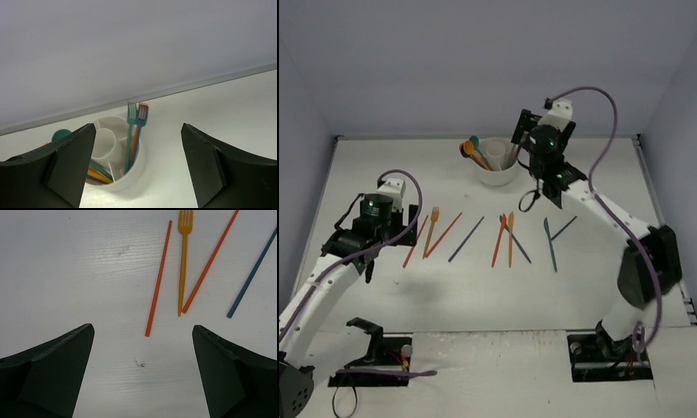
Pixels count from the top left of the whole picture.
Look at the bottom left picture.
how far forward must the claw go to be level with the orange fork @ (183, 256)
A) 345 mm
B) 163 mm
B) 163 mm
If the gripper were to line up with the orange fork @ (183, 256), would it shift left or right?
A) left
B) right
B) right
